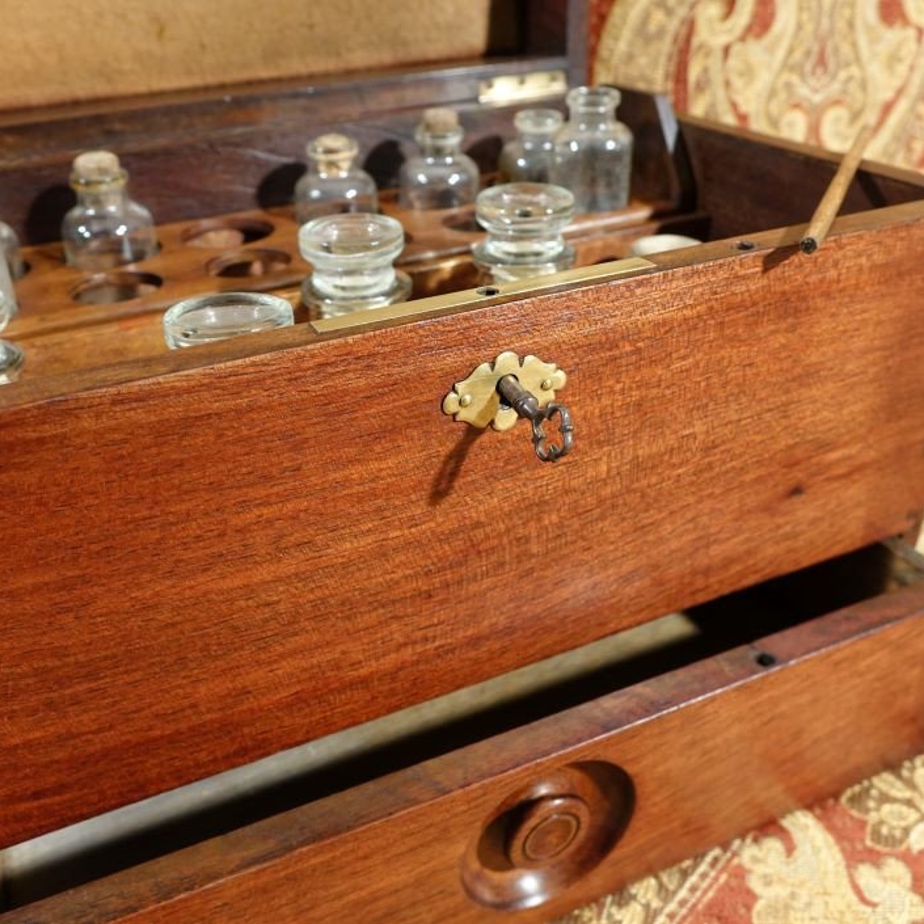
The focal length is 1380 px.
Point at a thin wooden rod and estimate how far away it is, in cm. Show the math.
Pixel: (836, 193)
Endpoints: (805, 253), (870, 122)
Size in the image = sqrt((870 - 805)^2 + (253 - 122)^2) = 146 px
True size: about 4.1 cm
Distance from the camera = focal length * true size / size in the image = 1380 * 4.1 / 146 = 38.8 cm
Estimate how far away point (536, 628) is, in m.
0.404
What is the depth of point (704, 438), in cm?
39.7
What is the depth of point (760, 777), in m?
0.439
